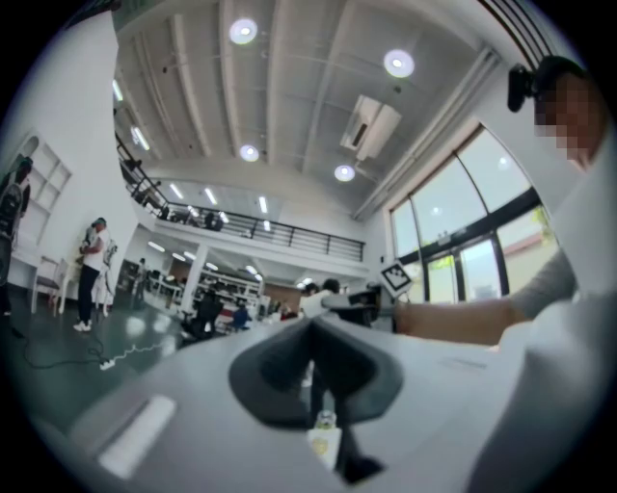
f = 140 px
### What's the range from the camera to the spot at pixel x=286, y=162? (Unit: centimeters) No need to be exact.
514 cm

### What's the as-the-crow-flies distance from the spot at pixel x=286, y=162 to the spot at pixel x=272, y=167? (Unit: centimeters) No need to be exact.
62 cm

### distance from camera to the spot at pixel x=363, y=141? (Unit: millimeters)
3011 mm

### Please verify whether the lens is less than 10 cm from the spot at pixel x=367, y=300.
no

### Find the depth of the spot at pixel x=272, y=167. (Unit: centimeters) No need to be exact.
527 cm

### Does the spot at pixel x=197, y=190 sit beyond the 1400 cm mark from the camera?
no

